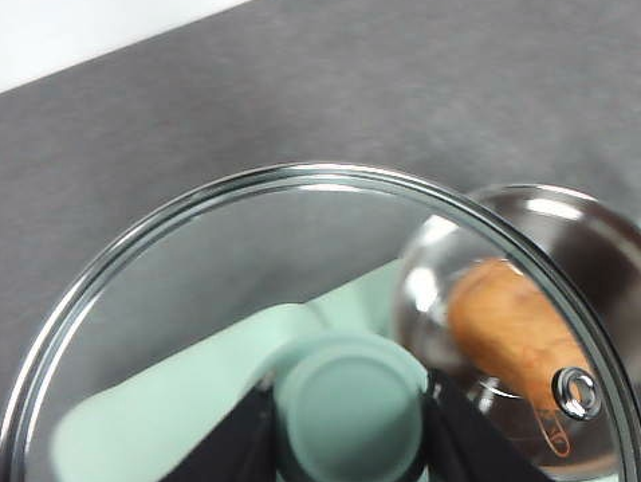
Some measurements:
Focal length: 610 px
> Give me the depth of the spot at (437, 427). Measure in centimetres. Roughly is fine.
about 10 centimetres
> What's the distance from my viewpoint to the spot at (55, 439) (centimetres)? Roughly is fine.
about 34 centimetres
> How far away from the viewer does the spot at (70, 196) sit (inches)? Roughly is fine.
about 20 inches
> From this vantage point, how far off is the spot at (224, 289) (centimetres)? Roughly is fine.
about 45 centimetres
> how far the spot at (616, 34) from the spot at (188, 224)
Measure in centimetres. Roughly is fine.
about 54 centimetres
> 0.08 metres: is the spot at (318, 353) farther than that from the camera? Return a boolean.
true
